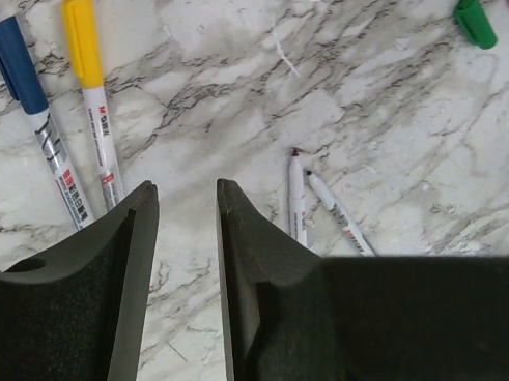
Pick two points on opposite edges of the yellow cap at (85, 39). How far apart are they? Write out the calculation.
Physical span ~ 1.2 cm
Edge pixels: (68, 42), (97, 37)
Span in pixels = sqrt((97 - 68)**2 + (42 - 37)**2) = 29 px
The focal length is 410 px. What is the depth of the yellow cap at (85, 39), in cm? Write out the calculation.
Depth = focal length * physical span / span in pixels = 410 * 1.2 / 29 = 17.0 cm
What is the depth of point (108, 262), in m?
0.077
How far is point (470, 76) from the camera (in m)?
0.277
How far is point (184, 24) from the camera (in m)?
0.198
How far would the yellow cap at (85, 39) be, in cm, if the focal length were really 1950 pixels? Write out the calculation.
Depth = focal length * physical span / span in pixels = 1950 * 1.2 / 29 = 80.7 cm
